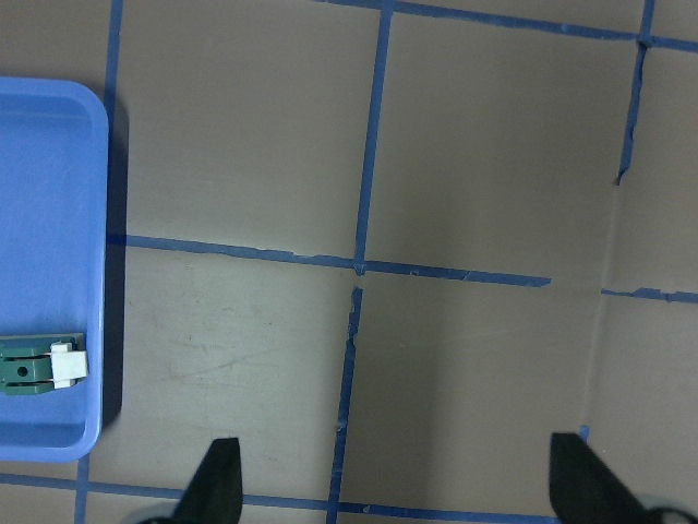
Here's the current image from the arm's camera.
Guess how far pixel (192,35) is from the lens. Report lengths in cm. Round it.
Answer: It's roughly 45 cm from the lens.
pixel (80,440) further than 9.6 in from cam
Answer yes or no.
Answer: Yes.
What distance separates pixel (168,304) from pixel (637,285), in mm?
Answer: Somewhere around 450 mm.
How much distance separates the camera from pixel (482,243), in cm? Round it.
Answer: Pixel (482,243) sits about 48 cm away.
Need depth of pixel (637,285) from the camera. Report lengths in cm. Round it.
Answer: Pixel (637,285) sits about 49 cm away.
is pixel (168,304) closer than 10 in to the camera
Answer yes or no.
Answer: No.
